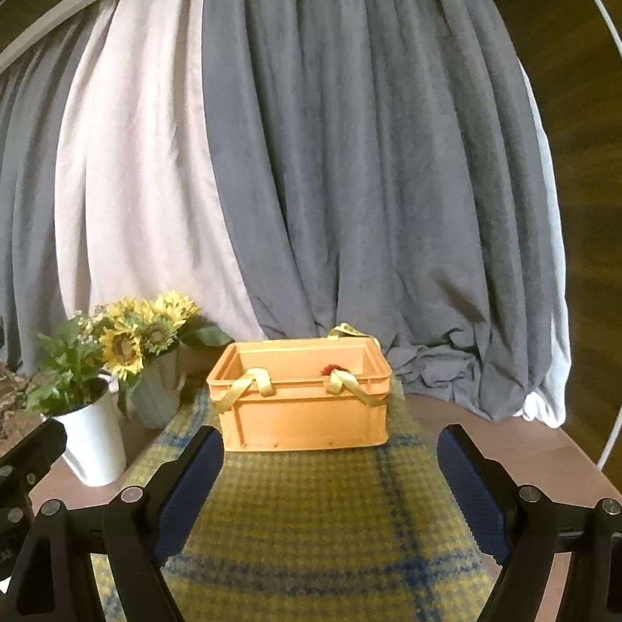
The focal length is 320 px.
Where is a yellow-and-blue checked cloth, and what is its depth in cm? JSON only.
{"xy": [314, 543], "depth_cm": 34.0}
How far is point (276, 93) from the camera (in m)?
0.490
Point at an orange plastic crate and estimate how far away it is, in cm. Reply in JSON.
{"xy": [304, 406], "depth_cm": 49.6}
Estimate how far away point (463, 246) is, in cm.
54.0
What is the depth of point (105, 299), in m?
0.607
